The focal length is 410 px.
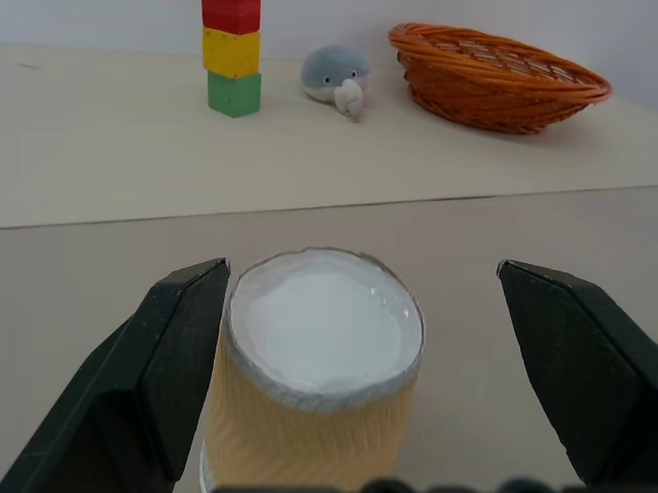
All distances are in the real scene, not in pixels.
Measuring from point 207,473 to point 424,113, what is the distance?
482mm

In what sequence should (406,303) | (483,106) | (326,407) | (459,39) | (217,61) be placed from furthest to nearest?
1. (459,39)
2. (483,106)
3. (217,61)
4. (406,303)
5. (326,407)

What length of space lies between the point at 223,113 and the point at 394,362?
1.256 ft

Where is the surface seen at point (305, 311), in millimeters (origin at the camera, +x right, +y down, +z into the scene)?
(-6, 16, 102)

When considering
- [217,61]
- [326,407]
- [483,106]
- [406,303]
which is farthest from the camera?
[483,106]

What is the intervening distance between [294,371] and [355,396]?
1.4 cm

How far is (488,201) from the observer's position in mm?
349

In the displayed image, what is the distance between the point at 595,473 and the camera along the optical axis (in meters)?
0.066

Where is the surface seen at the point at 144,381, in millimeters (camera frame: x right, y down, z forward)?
(-27, 20, 59)

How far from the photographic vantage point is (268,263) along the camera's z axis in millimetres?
115

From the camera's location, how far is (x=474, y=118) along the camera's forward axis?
1.585 feet

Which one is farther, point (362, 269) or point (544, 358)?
point (362, 269)

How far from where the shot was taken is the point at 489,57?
2.079ft

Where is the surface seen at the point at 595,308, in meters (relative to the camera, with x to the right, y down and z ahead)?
(0.047, 0.011, 0.071)

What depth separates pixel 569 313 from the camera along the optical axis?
2.94 inches

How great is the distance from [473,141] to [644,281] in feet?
0.771

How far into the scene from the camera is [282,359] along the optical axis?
3.42 inches

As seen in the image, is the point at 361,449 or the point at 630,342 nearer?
the point at 630,342

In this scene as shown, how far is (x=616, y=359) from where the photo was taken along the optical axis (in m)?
0.063

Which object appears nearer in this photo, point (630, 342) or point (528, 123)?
point (630, 342)

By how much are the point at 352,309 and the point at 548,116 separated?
1.551 ft

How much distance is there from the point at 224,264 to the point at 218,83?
351 mm

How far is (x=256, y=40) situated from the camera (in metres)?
0.389
